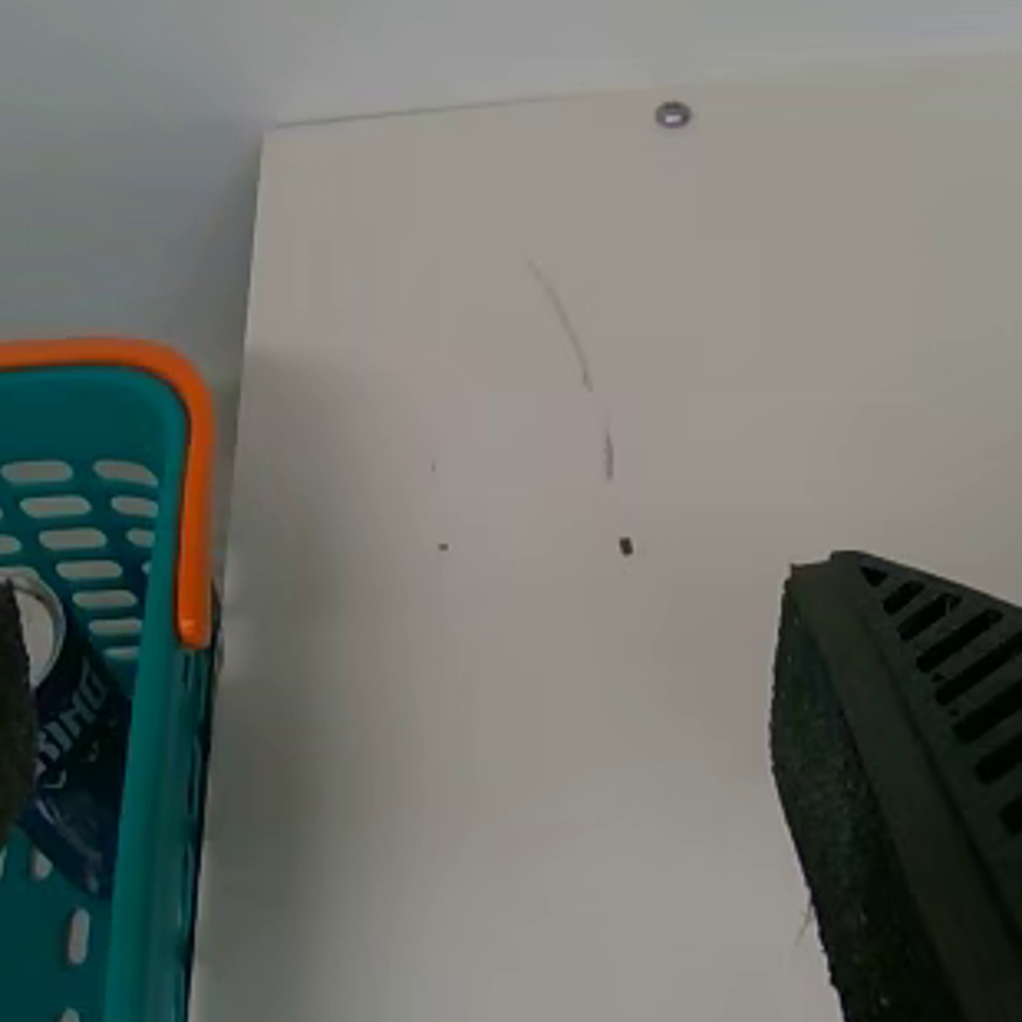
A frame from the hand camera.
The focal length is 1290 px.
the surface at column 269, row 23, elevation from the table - 1.9 inches
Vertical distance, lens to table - 13.7 inches
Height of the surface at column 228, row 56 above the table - 1.4 inches
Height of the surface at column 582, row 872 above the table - 0.0 inches
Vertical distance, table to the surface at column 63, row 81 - 1.3 inches
